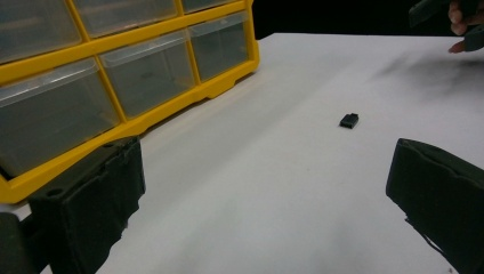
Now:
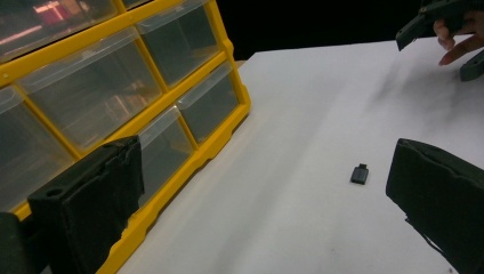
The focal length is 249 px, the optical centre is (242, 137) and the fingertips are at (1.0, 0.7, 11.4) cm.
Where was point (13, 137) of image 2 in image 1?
out of view
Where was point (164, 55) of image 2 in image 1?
out of view
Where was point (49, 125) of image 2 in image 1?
out of view
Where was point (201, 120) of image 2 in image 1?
[208, 59]
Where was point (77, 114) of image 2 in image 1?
out of view
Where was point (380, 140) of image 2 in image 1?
[376, 100]
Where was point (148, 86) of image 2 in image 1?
[166, 3]
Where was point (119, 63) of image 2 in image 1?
out of view
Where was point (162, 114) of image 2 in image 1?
[171, 33]
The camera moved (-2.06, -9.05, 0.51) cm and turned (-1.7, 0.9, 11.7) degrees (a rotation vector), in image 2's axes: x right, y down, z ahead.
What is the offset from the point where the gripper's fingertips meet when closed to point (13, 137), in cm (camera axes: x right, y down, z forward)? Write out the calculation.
Match in image 1: out of view, so can't triangulate
Depth by eye ≈ 19.7 cm
Right of the camera ≈ -18.3 cm
Down from the camera ≈ 0.0 cm
From the fingertips = (right, down, depth) - fingertips = (-18.3, 0.0, 19.7) - (1.0, 0.7, 11.4) = (-19.3, -0.7, 8.3) cm
If I closed now, would that point be between the fingertips? no
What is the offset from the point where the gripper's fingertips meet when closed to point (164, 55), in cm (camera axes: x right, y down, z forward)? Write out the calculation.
Match in image 1: out of view, so can't triangulate
Depth by eye ≈ 29.7 cm
Right of the camera = (x - centre x) · depth / focal length = (164 - 242) · 29.7 / 249 = -9.3 cm
Down from the camera = (y - centre y) · depth / focal length = (55 - 137) · 29.7 / 249 = -9.8 cm
From the fingertips = (right, down, depth) - fingertips = (-9.3, -9.8, 29.7) - (1.0, 0.7, 11.4) = (-10.3, -10.5, 18.3) cm
If I closed now, would that point be between the fingertips? no
